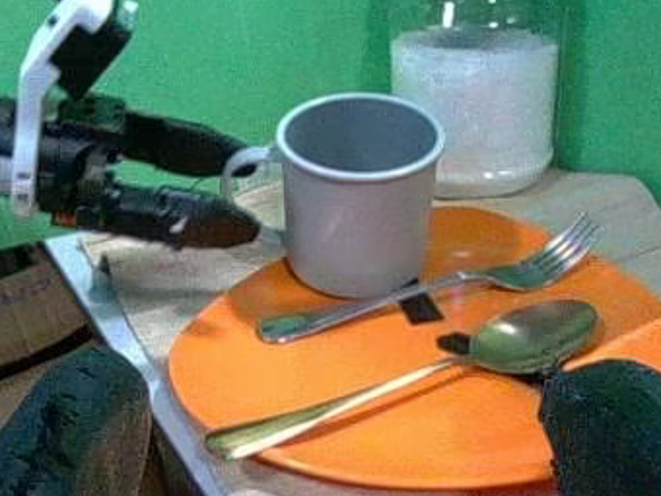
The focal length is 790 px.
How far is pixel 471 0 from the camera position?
482mm

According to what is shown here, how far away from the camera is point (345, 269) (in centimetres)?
38.7

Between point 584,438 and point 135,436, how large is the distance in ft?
0.176

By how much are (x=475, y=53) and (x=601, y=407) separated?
1.402 feet

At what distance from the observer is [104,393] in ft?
0.289

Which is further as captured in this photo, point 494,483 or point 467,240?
point 467,240

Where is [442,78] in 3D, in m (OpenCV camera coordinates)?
(0.067, -0.102, 0.496)

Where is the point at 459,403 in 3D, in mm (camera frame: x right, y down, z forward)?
(52, 63, 315)

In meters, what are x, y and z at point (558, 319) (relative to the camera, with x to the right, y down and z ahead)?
(0.099, 0.032, 0.346)

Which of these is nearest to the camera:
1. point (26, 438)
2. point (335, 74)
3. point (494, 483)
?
point (26, 438)

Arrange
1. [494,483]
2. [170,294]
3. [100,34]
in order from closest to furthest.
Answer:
[494,483] → [100,34] → [170,294]

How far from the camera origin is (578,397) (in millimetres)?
91

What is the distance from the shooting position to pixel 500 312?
0.386m

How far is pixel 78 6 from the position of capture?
312 mm

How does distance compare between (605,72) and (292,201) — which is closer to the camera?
(292,201)

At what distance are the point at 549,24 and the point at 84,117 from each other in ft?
0.966

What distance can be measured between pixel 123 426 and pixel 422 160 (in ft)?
0.968

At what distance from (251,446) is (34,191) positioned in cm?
15.3

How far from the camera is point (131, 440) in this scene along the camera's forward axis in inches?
3.66

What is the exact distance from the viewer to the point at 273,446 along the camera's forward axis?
0.293 metres

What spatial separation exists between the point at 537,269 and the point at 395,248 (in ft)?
0.256

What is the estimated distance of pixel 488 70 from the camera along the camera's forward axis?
49.1 centimetres

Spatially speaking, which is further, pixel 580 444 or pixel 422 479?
pixel 422 479
